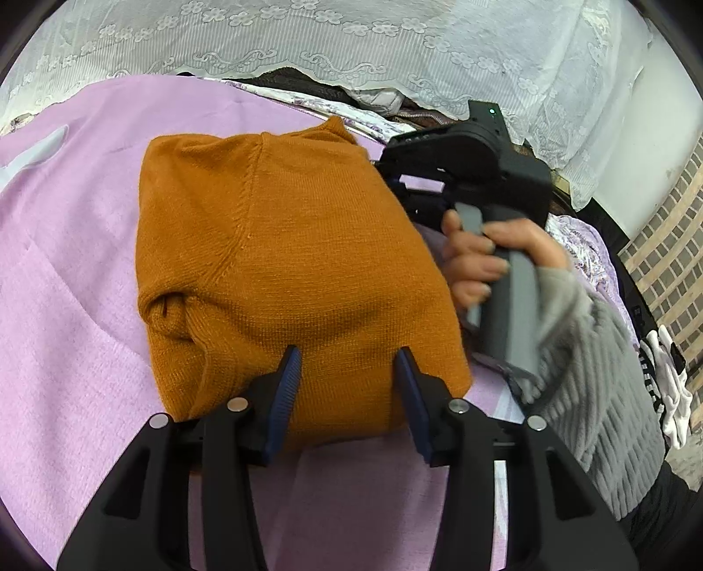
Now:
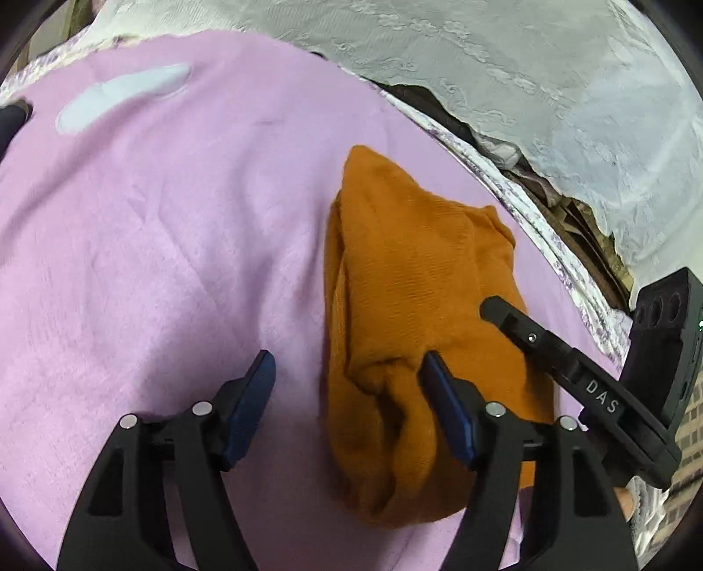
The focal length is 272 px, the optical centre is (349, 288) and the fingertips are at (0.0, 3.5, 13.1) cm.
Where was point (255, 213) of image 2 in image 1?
[101, 217]
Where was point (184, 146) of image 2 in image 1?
[56, 192]
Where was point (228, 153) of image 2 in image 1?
[83, 183]
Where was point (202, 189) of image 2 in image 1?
[61, 212]
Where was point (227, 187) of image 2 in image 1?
[77, 205]
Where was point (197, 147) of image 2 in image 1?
[64, 189]
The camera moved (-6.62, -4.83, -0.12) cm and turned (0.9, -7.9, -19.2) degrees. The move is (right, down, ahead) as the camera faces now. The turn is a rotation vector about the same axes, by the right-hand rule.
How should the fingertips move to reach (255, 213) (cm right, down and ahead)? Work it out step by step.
In image 1: (101, 217)
Lens distortion: too large to triangulate
Estimated depth: about 12.5 cm
Right of the camera: about -4.7 cm
Down from the camera: about -3.7 cm
Offset = (right, down, depth) - fingertips = (-4.7, -3.7, 12.5) - (0.0, 3.5, 13.1) = (-4.7, -7.2, -0.6) cm
Between the fingers? no
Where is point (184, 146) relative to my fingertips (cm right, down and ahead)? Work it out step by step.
In image 1: (56, 192)
Lens distortion: too large to triangulate
Estimated depth: about 12.2 cm
Right of the camera: about -9.8 cm
Down from the camera: about -8.5 cm
Offset = (right, down, depth) - fingertips = (-9.8, -8.5, 12.2) - (0.0, 3.5, 13.1) = (-9.8, -12.0, -0.9) cm
Between the fingers? no
